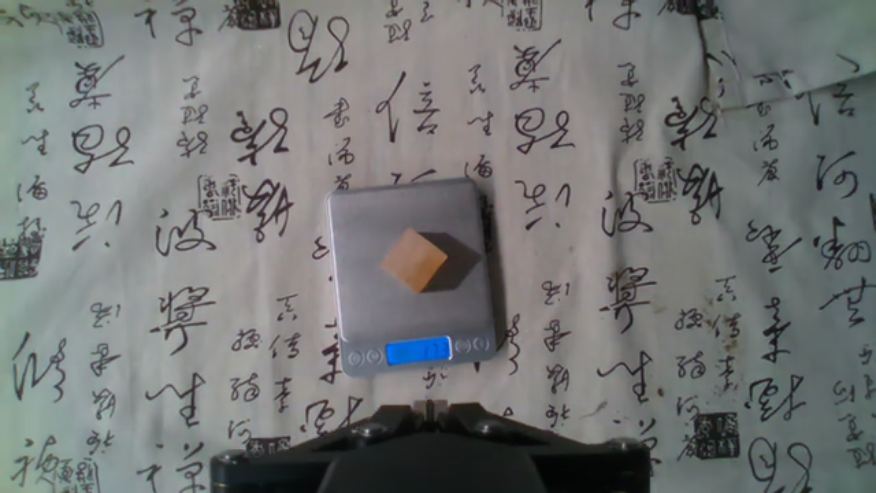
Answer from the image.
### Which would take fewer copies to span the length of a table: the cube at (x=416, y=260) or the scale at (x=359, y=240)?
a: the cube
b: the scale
b: the scale

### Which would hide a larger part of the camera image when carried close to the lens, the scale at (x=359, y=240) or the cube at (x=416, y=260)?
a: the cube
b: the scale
b: the scale

